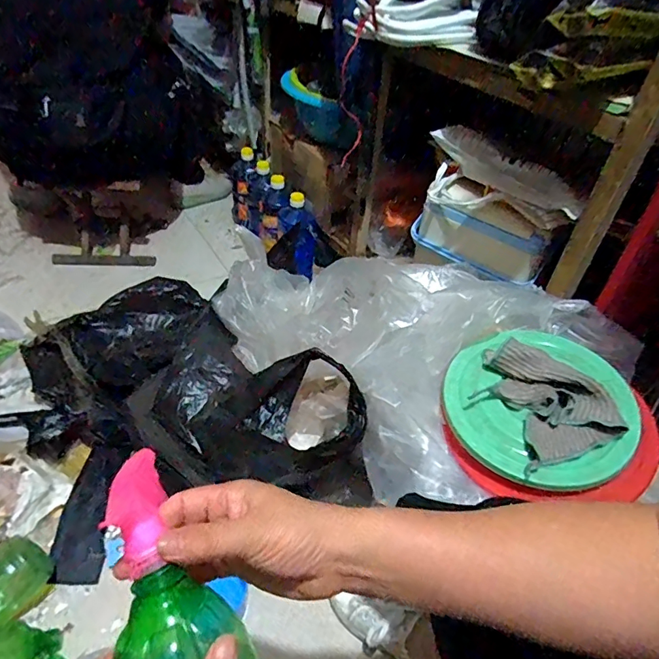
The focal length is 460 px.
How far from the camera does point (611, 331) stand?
670mm

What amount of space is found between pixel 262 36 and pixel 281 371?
42.21 inches

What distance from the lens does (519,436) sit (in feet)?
1.760

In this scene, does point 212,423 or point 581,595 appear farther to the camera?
point 212,423

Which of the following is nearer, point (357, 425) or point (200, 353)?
point (357, 425)

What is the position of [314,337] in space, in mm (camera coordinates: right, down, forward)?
(-19, 10, 593)

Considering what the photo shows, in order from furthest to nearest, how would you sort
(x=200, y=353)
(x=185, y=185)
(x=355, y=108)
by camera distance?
(x=185, y=185) > (x=355, y=108) > (x=200, y=353)

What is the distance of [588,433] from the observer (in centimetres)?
52.5

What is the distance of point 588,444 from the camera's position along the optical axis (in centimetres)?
52.2

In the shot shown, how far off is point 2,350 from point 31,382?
5.01 inches

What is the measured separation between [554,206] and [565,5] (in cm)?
30.3

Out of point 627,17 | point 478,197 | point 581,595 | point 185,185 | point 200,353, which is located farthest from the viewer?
point 185,185

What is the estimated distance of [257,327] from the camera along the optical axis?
0.658m

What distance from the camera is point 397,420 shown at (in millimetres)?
568

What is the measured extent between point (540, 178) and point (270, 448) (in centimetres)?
61.8

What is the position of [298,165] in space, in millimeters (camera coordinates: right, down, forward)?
(-86, -456, 1291)

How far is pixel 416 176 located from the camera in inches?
42.61

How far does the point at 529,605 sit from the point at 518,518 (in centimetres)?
5.0

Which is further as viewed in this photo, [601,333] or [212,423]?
[601,333]

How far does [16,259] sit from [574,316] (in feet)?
4.741

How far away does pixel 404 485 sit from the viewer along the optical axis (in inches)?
22.34

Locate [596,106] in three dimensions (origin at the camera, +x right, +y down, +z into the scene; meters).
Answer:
(0.348, -0.290, 0.604)

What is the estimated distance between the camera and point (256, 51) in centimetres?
129.1
